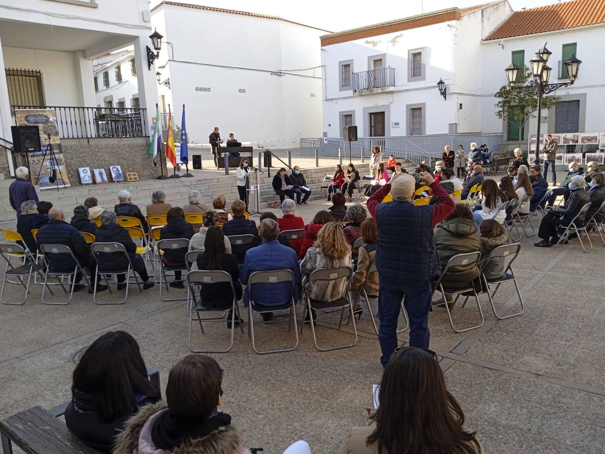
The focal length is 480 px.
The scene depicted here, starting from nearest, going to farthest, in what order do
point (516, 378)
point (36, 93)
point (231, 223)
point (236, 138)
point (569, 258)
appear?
point (516, 378) < point (231, 223) < point (569, 258) < point (36, 93) < point (236, 138)

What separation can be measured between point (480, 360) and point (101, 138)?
12030mm

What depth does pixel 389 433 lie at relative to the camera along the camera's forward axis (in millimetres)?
1548

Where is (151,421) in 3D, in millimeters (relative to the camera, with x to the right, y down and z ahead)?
(-561, 720, 1763)

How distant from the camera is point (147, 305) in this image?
5.36m

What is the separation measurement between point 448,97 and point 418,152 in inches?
123

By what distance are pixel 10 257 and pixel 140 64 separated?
7.92 m

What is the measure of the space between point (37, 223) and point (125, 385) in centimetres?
509

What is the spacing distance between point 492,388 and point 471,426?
0.53m

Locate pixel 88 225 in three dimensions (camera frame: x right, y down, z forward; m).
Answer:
(-2.74, -0.02, 6.09)

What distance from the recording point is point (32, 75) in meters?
14.1

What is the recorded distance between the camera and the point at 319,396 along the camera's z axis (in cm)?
327

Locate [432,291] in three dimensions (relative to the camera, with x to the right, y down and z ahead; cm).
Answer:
(99, 49, 363)

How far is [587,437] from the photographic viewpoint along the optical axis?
2.69m

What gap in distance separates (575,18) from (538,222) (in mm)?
17323

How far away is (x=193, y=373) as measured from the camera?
171 centimetres

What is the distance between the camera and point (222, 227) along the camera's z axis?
19.1 feet

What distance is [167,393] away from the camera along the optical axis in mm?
1710

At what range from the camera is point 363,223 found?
430cm

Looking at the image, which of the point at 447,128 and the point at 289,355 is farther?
the point at 447,128

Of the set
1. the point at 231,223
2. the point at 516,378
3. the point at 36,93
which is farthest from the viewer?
the point at 36,93

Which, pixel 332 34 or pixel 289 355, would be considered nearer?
pixel 289 355

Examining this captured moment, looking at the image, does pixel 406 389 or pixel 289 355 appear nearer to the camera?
pixel 406 389
